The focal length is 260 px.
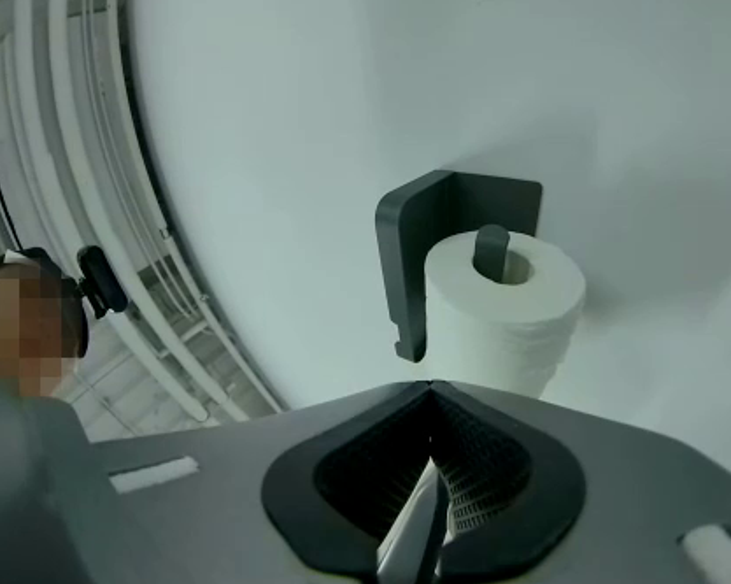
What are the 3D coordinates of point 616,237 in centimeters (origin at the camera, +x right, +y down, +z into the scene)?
(18.6, -3.4, 13.9)

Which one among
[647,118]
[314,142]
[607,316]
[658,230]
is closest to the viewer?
[647,118]

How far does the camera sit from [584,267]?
170 mm

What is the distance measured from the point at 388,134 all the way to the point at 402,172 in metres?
0.04

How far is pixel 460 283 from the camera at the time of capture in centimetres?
13.5

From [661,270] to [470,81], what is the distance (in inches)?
8.47

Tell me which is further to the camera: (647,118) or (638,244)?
(638,244)

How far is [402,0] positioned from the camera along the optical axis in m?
0.12

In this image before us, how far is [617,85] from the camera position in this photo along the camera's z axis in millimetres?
81

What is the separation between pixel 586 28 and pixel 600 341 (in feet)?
0.87

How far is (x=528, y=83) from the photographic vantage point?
116mm

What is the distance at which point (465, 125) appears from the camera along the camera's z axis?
160mm

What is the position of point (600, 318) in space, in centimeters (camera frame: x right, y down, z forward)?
(20.9, 3.4, 18.4)

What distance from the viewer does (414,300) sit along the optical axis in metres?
0.20

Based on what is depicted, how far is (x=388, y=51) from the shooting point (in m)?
0.15

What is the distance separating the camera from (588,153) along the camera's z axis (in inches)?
4.71

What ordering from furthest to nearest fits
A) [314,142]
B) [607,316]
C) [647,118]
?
[314,142] > [607,316] > [647,118]

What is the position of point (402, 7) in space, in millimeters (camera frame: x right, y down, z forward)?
(13, -205, 127)

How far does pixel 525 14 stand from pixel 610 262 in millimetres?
197

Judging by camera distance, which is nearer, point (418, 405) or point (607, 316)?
point (418, 405)

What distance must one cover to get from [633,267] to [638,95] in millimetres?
134

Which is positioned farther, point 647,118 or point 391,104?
point 391,104

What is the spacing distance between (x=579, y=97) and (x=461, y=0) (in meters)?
0.11
